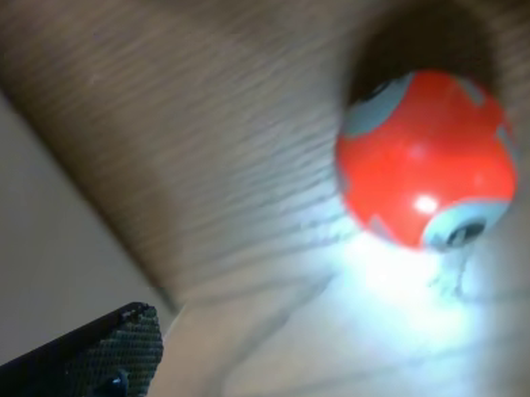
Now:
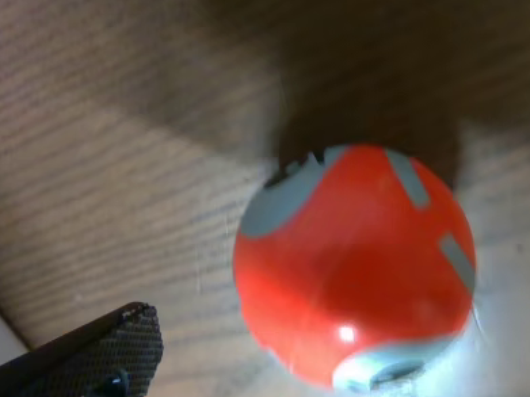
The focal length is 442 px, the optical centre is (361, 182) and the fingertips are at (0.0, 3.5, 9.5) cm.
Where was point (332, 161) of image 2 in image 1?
[408, 81]
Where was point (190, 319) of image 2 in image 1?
[272, 237]
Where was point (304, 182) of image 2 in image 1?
[392, 94]
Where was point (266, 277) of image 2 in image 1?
[367, 165]
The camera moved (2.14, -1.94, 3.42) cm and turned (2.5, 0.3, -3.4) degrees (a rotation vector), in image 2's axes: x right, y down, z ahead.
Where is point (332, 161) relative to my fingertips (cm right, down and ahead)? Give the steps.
Same point in image 1: (408, 81)
Lens distortion: small
Corrected for the turn = (408, 81) rotated by (-2.5, -0.3, 3.4) degrees = (411, 104)
Shift in x = 411 - 332 = 79 px
Pixels from centre = 411 - 361 = 50 px
Depth = (focal length · move right - pixels from centre · move ahead) / shift = (442 · 2.14 - 50 · 3.42) / 79 = (945.88 - 171) / 79 = 774.88 / 79 = 9.8 cm
Right of the camera = (x - centre x) · depth / focal length = (332 - 361) · 9.8 / 442 = -0.6 cm
Down from the camera = (y - centre y) · depth / focal length = (161 - 182) · 9.8 / 442 = -0.5 cm
From the fingertips = (right, down, depth) - fingertips = (-0.6, -0.5, 9.8) - (0.0, 3.5, 9.5) = (-0.6, -4.0, 0.3) cm
Would closing now pinch that exact spot? no
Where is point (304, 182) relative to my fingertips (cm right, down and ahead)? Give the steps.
Same point in image 1: (392, 94)
Lens distortion: small
Corrected for the turn = (392, 94) rotated by (-2.5, -0.3, 3.4) degrees = (394, 116)
Shift in x = 394 - 304 = 90 px
Pixels from centre = 394 - 361 = 33 px
Depth = (focal length · move right - pixels from centre · move ahead) / shift = (442 · 2.14 - 33 · 3.42) / 90 = (945.88 - 112.86) / 90 = 833.02 / 90 = 9.3 cm
Right of the camera = (x - centre x) · depth / focal length = (304 - 361) · 9.3 / 442 = -1.2 cm
Down from the camera = (y - centre y) · depth / focal length = (182 - 182) · 9.3 / 442 = 0.0 cm
From the fingertips = (right, down, depth) - fingertips = (-1.2, 0.0, 9.3) - (0.0, 3.5, 9.5) = (-1.2, -3.5, -0.2) cm
Would closing now pinch that exact spot? no
